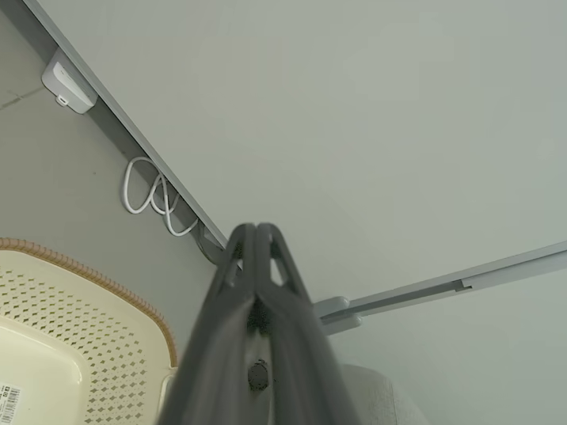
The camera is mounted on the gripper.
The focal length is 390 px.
Tell me the distance from the camera to the surface at (x=104, y=86).
[a] 6023mm
[b] 2893mm
[c] 667mm
[d] 1390mm

[c]

Tell me the distance from the camera to the surface at (x=542, y=0).
[a] 534mm
[b] 67mm
[c] 267mm
[d] 133mm

[a]

Tell me the distance from the camera to the surface at (x=18, y=411).
[a] 216mm
[b] 431mm

[b]

